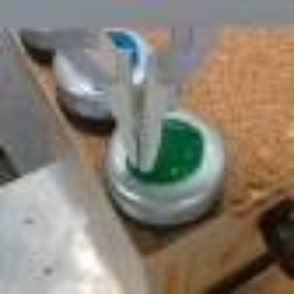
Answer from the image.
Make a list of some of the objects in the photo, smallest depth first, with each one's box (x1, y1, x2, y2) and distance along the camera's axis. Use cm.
- silver button with green top: [105, 108, 228, 228]; 18.6 cm
- black plastic part: [60, 102, 116, 136]; 24.2 cm
- black plastic part: [259, 200, 294, 280]; 27.6 cm
- cardboard box: [7, 32, 294, 294]; 28.5 cm

